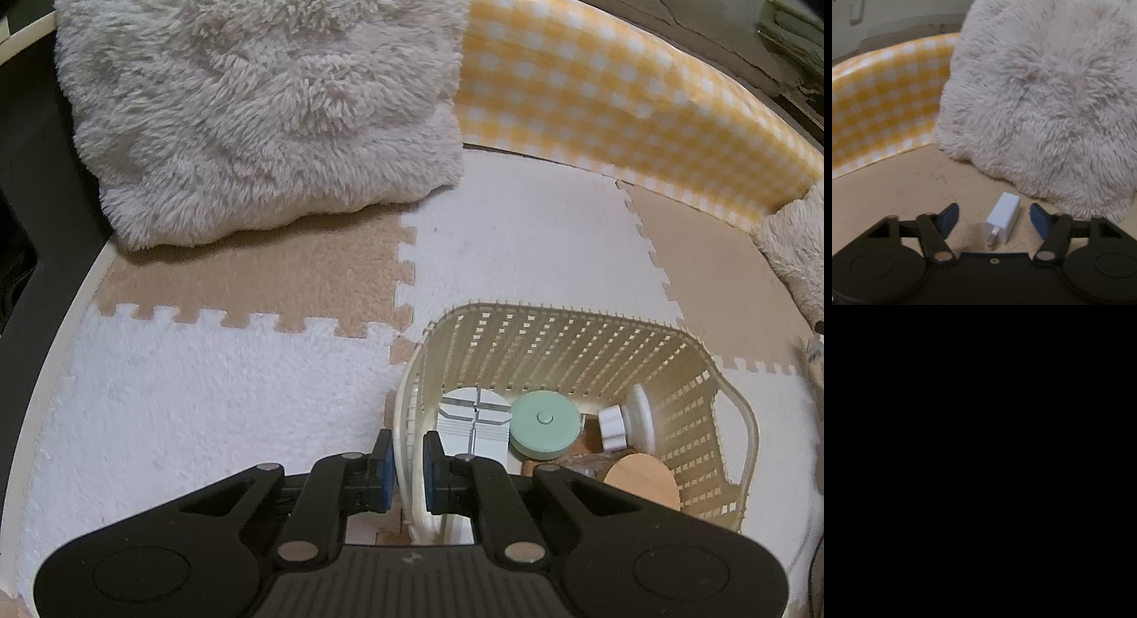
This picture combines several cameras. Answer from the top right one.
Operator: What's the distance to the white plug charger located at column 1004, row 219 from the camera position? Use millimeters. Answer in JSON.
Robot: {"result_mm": 167}
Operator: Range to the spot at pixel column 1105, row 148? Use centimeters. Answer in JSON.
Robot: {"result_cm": 14.4}
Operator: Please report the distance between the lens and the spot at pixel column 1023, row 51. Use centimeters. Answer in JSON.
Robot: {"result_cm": 16.6}
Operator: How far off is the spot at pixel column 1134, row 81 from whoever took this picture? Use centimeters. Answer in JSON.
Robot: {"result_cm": 11.3}
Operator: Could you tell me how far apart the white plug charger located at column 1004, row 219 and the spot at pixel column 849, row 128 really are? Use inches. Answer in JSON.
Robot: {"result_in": 12.7}
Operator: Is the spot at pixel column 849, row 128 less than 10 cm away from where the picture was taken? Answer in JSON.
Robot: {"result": false}
